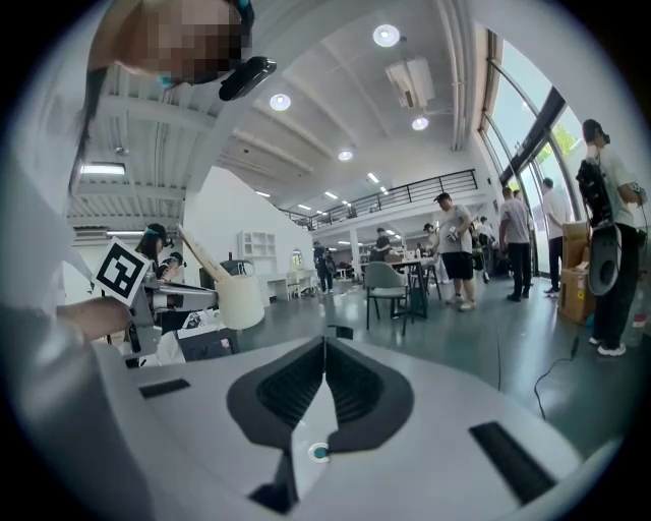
Of pixel (435, 357) and pixel (218, 225), which is a longer way from the camera? Answer in JSON. -> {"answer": "pixel (218, 225)"}
Of pixel (342, 297) and pixel (355, 306), which is a longer way from the camera? Answer in JSON. -> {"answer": "pixel (342, 297)"}
Of pixel (283, 262) and pixel (297, 154), which is a longer way from the camera? Answer in JSON. -> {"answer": "pixel (297, 154)"}
How far back from the lens is pixel (361, 158)? (in meters) Answer in JSON. -> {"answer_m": 6.33}
